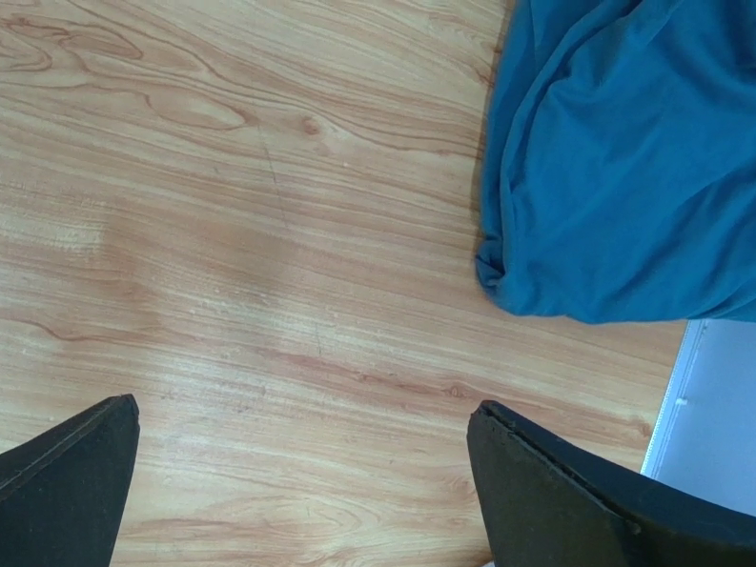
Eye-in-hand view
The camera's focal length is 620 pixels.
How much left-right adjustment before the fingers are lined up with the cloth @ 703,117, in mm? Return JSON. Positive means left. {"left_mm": -202}
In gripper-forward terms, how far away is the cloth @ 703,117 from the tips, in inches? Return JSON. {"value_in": 7.9}
